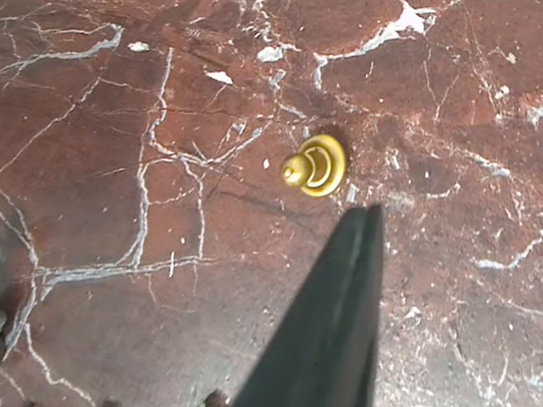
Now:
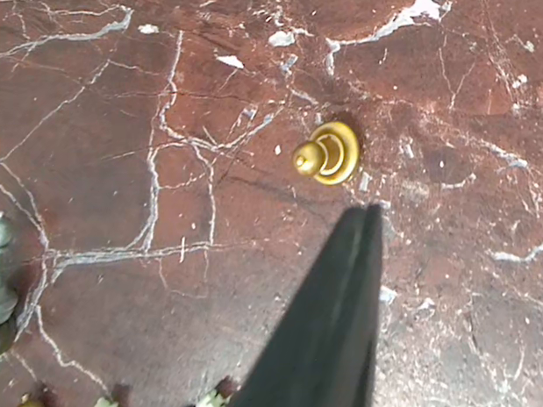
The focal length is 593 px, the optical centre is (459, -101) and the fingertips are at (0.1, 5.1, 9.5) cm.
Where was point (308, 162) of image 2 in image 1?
[296, 174]
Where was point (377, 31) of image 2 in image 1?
[364, 45]
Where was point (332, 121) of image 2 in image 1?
[320, 134]
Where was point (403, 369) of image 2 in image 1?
[390, 378]
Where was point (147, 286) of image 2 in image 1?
[137, 302]
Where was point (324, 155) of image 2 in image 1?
[311, 167]
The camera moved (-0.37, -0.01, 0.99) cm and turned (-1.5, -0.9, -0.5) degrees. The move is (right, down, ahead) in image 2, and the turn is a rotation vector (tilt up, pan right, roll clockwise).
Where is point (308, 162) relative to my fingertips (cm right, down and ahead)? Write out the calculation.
Same point in image 1: (296, 174)
Lens distortion: small
Corrected for the turn = (296, 174) rotated by (1.5, 0.9, 0.5) degrees = (306, 153)
Parallax in y = 153 - 162 = -9 px, too small to triangulate
Depth ≈ 23.8 cm
Right of the camera ≈ -6.1 cm
Down from the camera ≈ 9.9 cm
From the fingertips = (right, down, depth) - fingertips = (-6.1, 9.9, 23.8) - (0.1, 5.1, 9.5) = (-6.2, 4.8, 14.3) cm
Would closing now pinch that exact spot? no
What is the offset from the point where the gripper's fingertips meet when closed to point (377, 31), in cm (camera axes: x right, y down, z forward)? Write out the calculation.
Same point in image 1: (364, 45)
Lens distortion: small
Corrected for the turn = (364, 45) rotated by (1.5, 0.9, 0.5) degrees = (373, 28)
Parallax in x = 373 - 377 = -4 px, too small to triangulate
Depth ≈ 28.7 cm
Right of the camera ≈ -4.0 cm
Down from the camera ≈ 5.9 cm
From the fingertips = (right, down, depth) - fingertips = (-4.0, 5.9, 28.7) - (0.1, 5.1, 9.5) = (-4.1, 0.8, 19.2) cm
Would closing now pinch that exact spot? no
